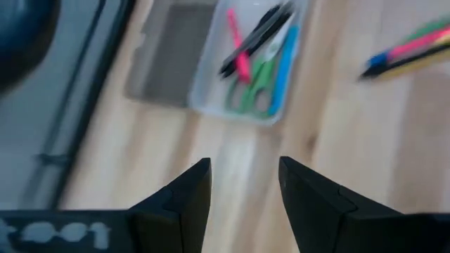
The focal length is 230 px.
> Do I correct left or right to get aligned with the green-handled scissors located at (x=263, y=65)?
Right.
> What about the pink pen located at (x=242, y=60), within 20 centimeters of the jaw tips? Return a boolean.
False
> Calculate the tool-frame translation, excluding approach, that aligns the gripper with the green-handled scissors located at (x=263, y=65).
4.3 centimeters to the right, 2.9 centimeters up.
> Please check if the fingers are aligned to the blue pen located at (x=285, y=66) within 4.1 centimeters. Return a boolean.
False
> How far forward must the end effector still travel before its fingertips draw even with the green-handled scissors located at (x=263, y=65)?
24.8 centimeters.
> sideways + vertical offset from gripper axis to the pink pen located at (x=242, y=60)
1.3 centimeters to the right, 3.6 centimeters up.
